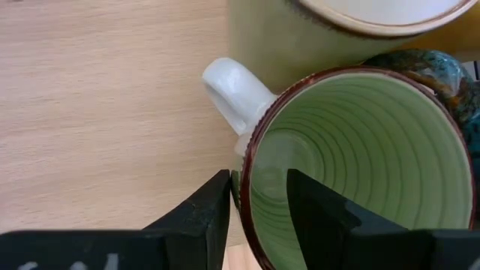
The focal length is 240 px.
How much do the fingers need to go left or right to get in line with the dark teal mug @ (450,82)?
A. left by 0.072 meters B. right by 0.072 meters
B
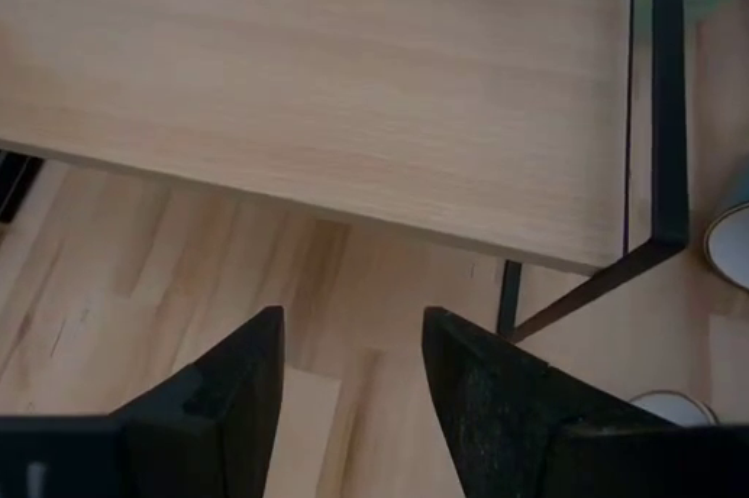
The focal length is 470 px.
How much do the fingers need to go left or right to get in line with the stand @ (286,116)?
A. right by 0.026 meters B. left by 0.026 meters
B
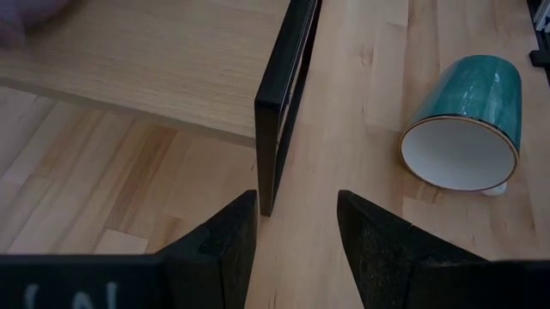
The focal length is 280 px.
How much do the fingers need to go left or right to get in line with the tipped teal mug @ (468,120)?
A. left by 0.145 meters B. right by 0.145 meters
B
